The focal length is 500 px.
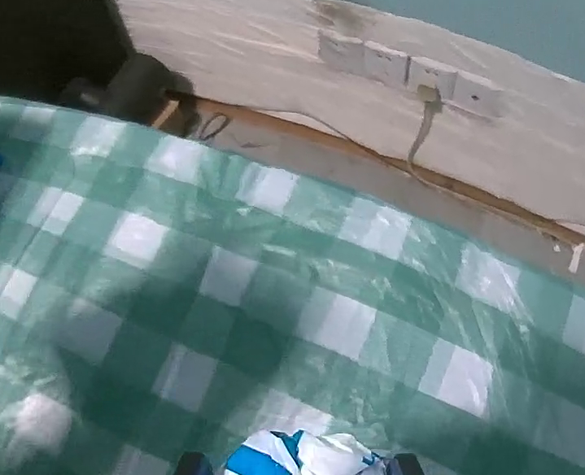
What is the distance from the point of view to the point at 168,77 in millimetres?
1128

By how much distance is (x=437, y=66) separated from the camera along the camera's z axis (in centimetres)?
82.7

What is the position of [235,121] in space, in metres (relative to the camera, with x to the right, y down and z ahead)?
(-0.139, -0.290, 1.220)

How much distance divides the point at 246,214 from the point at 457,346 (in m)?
0.14

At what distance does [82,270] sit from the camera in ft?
0.93

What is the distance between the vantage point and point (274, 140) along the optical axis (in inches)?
46.62

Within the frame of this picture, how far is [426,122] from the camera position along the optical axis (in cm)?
96.4

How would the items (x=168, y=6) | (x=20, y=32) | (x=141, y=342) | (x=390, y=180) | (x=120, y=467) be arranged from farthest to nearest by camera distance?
(x=390, y=180) > (x=168, y=6) > (x=20, y=32) > (x=141, y=342) > (x=120, y=467)

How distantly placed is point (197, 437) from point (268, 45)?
2.918 feet

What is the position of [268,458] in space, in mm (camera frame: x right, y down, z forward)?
(-5, 45, 95)

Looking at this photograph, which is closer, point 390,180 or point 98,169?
point 98,169

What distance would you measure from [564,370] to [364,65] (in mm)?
783

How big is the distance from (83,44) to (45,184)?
0.84 meters

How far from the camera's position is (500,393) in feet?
0.76

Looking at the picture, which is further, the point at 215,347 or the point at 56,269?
the point at 56,269

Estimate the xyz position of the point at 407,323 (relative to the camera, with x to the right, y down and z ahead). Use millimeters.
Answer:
(59, 43, 253)

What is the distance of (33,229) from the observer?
302mm

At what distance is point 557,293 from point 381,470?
0.20m

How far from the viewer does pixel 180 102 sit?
3.891ft

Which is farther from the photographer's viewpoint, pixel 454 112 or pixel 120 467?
pixel 454 112

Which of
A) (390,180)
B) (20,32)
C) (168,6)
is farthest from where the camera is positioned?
(390,180)

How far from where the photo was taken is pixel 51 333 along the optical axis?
26.7 cm

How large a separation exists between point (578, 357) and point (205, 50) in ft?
3.35
